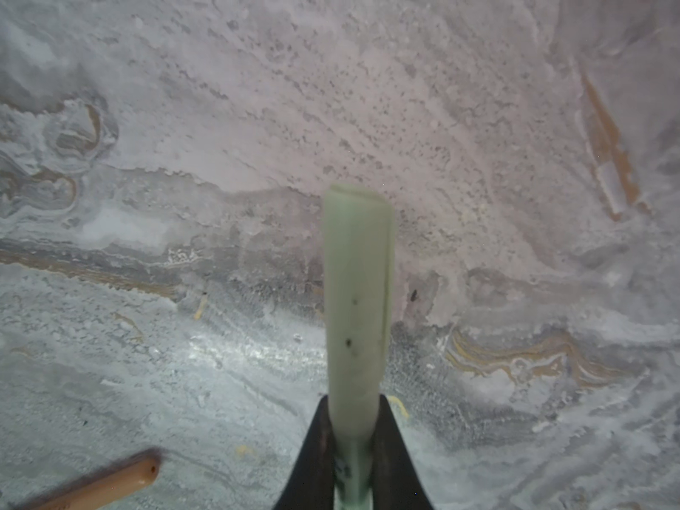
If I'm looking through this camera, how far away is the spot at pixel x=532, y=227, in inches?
4.3 inches

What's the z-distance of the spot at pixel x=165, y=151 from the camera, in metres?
0.110 metres

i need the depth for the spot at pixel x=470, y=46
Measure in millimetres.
96 millimetres

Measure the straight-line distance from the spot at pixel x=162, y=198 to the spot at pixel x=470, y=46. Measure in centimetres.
12.4 centimetres

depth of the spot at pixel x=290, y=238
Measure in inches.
4.5 inches

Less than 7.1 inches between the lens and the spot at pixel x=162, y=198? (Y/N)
Y

